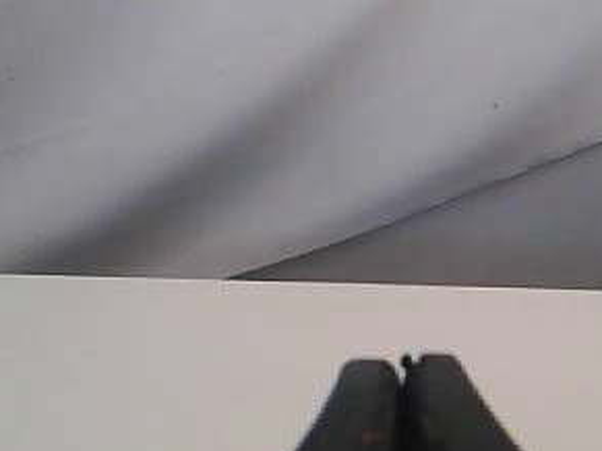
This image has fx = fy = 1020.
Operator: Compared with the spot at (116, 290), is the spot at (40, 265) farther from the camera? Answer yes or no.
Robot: yes
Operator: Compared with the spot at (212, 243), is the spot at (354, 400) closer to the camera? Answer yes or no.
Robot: yes
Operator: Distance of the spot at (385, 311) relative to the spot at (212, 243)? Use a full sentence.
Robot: A straight line from the spot at (212, 243) to the spot at (385, 311) would be 30.7 centimeters long.
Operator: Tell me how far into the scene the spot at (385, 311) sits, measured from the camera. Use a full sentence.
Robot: The range from the camera to the spot at (385, 311) is 68.3 centimeters.
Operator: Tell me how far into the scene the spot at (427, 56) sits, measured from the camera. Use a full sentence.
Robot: From the viewpoint of this photo, the spot at (427, 56) is 89.2 centimeters away.
